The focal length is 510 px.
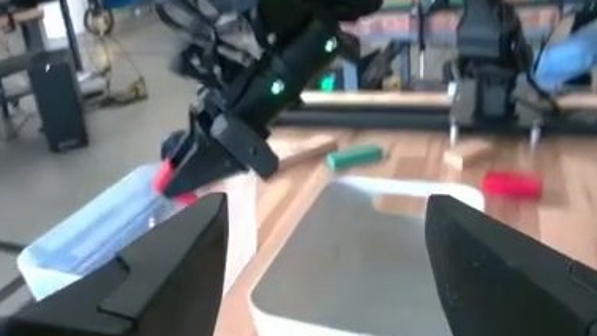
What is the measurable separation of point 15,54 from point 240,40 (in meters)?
4.119

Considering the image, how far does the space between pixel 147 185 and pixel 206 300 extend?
494mm

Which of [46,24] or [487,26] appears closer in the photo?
[487,26]

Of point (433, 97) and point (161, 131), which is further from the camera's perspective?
point (161, 131)

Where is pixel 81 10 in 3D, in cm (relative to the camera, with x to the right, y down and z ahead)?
(-202.9, -147.5, 463.1)

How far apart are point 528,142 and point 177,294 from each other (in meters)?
0.715

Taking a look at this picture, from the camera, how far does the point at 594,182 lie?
23.23 inches

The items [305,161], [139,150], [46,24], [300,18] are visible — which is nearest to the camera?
[300,18]

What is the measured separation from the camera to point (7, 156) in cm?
330.2

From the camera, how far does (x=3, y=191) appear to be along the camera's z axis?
2823 millimetres

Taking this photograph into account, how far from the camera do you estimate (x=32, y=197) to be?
2721mm

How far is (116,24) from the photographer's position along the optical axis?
5.123 metres

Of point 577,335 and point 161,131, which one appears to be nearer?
point 577,335

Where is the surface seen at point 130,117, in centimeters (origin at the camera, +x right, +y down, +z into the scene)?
(-126.1, -38.2, 379.4)

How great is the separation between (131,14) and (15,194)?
119.48 inches

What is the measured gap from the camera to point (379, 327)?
41.5 cm

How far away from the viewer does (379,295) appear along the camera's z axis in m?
0.448

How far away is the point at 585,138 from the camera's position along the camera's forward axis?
2.273 feet

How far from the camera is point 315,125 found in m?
0.843

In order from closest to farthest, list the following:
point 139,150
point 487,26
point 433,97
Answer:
point 487,26, point 433,97, point 139,150

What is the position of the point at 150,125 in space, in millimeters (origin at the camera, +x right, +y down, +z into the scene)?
(-1035, -302, 3554)

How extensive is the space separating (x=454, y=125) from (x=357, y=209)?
32.8 cm

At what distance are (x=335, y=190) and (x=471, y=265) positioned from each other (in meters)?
0.394
